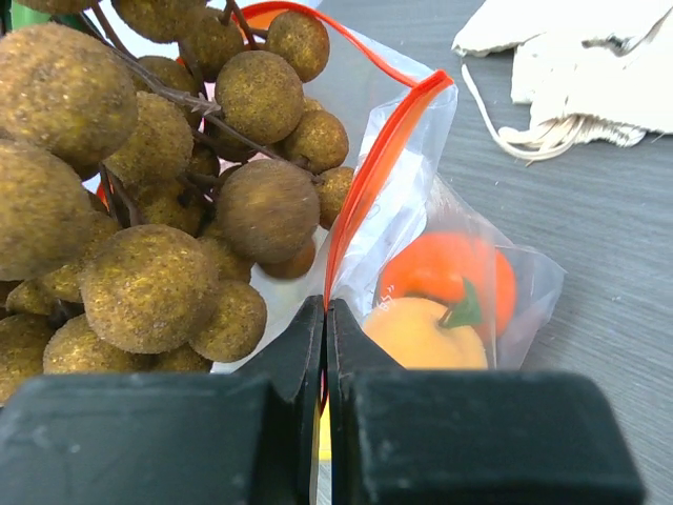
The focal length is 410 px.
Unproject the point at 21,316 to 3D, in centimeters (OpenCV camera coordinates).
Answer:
(-7.8, 1.5, 10.3)

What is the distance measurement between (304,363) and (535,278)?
0.862ft

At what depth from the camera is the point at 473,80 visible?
1.449ft

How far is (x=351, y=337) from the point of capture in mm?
103

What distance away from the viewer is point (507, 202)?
0.350m

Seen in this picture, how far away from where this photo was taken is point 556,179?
33.7cm

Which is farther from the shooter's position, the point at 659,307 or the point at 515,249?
the point at 515,249

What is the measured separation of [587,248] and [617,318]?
0.182ft

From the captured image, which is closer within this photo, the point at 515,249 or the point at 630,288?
the point at 630,288

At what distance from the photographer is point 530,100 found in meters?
0.373

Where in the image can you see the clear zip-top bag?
(405,205)

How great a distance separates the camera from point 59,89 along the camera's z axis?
0.078 m

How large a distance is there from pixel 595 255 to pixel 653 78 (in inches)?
5.49

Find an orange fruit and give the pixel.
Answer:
(442,268)

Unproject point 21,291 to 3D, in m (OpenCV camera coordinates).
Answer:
(-0.077, 0.009, 0.101)

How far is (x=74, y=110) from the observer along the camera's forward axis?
8.0cm

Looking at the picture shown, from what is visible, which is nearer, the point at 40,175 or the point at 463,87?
the point at 40,175

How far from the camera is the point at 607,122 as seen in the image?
0.319 metres
